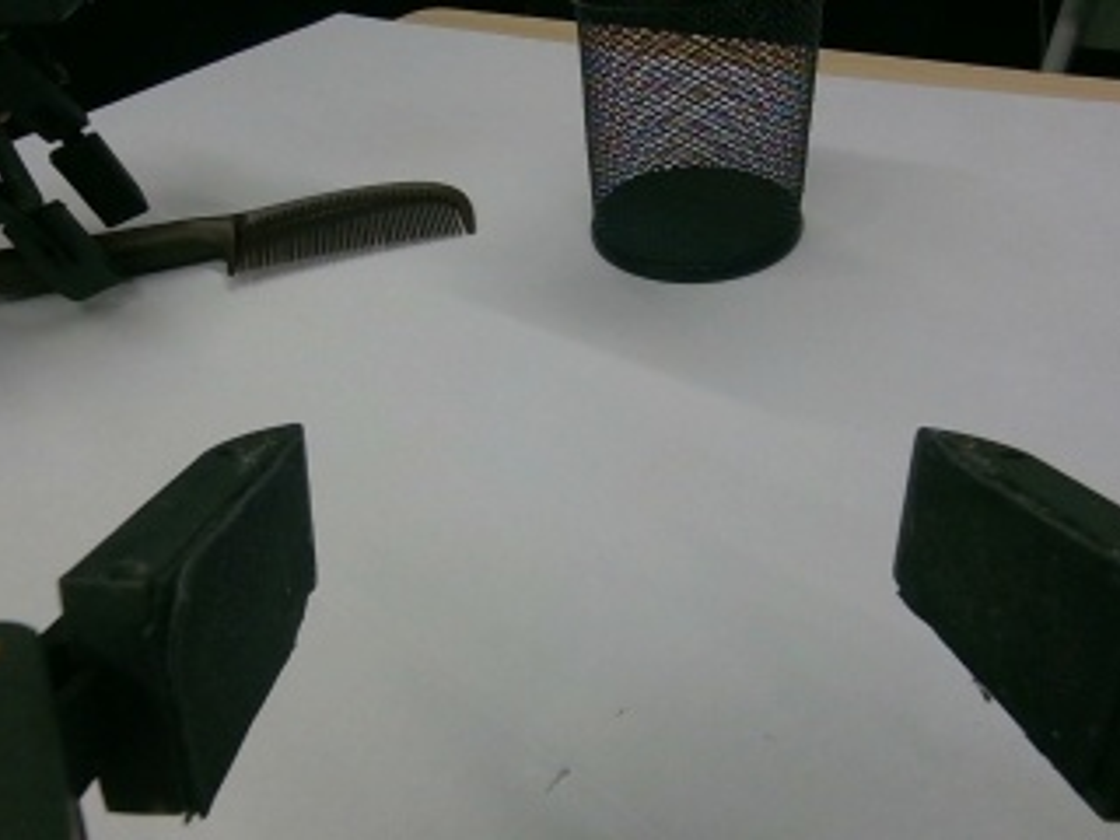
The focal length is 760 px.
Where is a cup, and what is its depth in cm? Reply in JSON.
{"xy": [694, 64], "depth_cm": 22.8}
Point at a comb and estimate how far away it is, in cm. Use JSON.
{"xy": [330, 225], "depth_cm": 33.0}
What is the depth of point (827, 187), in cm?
31.8
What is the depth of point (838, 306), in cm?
26.0
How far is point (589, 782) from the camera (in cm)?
15.5
